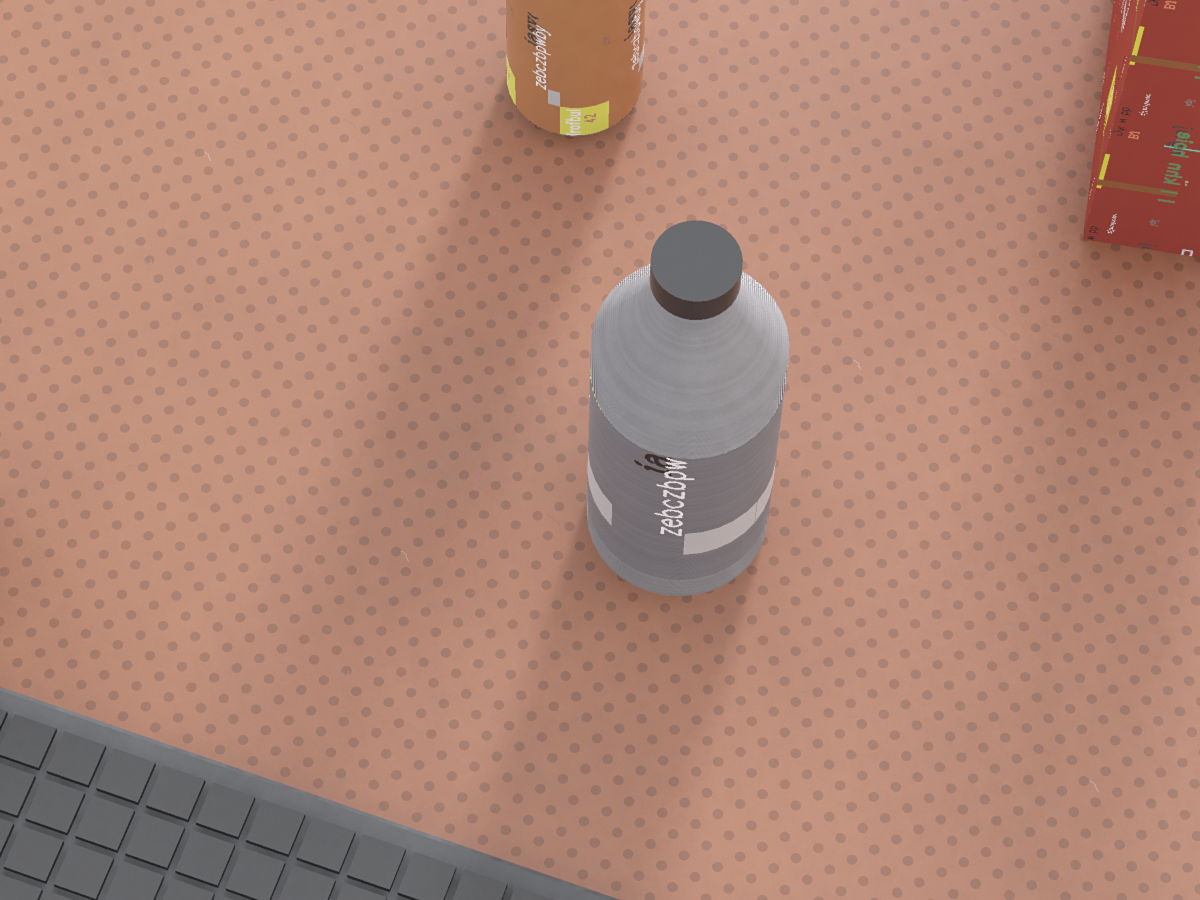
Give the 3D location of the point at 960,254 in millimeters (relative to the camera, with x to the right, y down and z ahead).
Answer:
(139, -75, 1450)

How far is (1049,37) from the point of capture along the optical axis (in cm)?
149.3

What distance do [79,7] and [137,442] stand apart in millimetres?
194

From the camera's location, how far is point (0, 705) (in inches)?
53.13

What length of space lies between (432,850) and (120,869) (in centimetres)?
10.9

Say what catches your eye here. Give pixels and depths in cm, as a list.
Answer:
- bottle (684, 415): 125.9 cm

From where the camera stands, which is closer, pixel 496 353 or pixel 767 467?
pixel 767 467

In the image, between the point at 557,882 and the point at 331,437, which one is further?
the point at 331,437

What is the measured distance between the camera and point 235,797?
52.46 inches

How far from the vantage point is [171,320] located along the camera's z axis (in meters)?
1.43

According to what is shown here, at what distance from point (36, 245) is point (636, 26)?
9.65 inches

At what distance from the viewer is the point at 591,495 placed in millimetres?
1365

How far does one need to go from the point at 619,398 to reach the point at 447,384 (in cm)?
16.9

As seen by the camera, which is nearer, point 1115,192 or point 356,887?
point 356,887

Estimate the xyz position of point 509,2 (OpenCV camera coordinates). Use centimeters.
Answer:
(-3.4, -16.7, 141.1)

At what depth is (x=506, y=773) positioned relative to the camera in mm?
1356

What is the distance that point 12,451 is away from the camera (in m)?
1.41

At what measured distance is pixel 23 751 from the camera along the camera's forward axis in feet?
4.39
